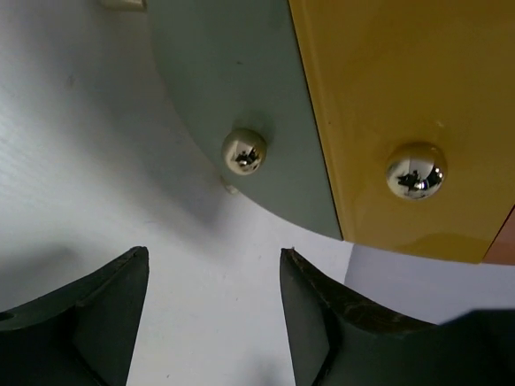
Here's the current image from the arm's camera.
**Question:** Give me the side offset to the yellow drawer at (382, 97), measured from the fingertips. (in centimetres)
**Answer:** My estimate is 6.2 cm right.

**Question:** The yellow drawer at (382, 97): still ahead of the fingertips after they advance 7 cm in the direction they face?
**Answer:** no

